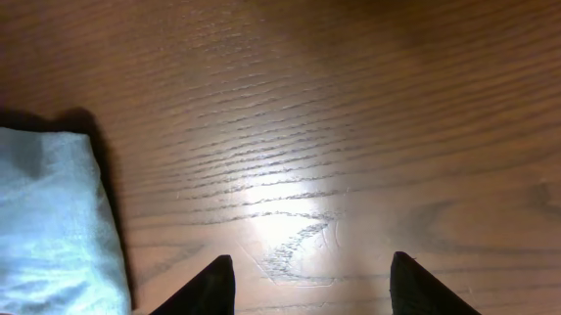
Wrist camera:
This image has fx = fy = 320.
> How long is a straight line from the fingertips to the fabric at (64, 287)?
0.233m.
